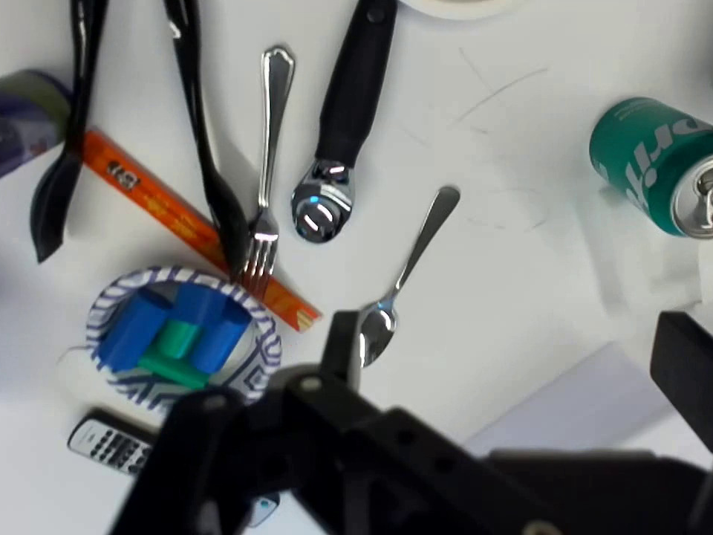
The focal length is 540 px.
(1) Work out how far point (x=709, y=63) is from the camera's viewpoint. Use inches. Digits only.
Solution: 14.7
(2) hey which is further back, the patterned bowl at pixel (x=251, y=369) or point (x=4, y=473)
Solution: point (x=4, y=473)
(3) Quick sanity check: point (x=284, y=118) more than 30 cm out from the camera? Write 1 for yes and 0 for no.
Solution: 1
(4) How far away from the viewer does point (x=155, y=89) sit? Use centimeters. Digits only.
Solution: 38.8
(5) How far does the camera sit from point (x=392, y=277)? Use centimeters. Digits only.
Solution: 46.4
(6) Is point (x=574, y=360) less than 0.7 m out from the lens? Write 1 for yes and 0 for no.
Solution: 1
